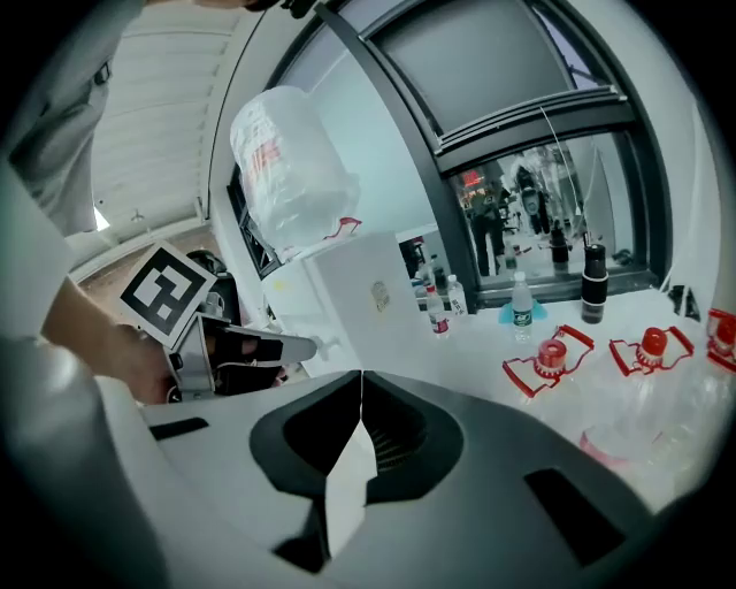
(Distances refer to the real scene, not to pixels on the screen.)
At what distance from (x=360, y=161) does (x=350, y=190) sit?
705mm

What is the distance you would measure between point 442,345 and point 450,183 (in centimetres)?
67.6

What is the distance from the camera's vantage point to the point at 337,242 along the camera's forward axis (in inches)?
13.15

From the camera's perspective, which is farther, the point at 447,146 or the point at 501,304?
the point at 501,304

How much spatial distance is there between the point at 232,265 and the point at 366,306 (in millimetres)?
2937

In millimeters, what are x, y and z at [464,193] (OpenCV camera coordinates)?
(428, -416, 642)

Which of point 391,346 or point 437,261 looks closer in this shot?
point 391,346

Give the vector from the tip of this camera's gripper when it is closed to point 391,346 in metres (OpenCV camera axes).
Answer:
(0.064, 0.075, 0.266)

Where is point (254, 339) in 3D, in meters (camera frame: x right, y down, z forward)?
(-0.098, 0.045, 0.134)

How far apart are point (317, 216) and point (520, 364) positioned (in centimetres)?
56.2

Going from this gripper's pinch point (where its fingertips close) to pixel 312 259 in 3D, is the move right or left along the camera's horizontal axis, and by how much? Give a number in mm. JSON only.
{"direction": "left", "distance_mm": 76}

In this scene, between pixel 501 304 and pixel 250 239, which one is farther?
pixel 250 239

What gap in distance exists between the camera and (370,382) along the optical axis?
0.09 m

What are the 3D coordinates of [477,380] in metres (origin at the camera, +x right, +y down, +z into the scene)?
(0.393, 0.320, 0.506)

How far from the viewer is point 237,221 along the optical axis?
2260 mm

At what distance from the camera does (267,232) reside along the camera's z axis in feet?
1.30

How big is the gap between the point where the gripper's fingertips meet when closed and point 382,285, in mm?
280

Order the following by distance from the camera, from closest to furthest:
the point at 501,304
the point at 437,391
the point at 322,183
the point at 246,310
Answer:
the point at 437,391 < the point at 322,183 < the point at 501,304 < the point at 246,310

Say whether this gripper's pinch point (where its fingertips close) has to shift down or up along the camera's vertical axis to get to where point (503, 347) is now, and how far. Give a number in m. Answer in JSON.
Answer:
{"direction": "down", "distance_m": 0.142}

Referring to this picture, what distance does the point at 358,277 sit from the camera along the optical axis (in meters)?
0.32

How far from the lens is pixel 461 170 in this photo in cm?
59.0

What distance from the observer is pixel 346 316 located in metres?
0.29

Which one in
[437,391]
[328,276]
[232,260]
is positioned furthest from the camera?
[232,260]

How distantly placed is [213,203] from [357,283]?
330.9 centimetres

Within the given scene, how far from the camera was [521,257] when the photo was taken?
2.075ft

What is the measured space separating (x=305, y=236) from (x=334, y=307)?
21.7 centimetres

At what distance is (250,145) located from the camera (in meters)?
0.29
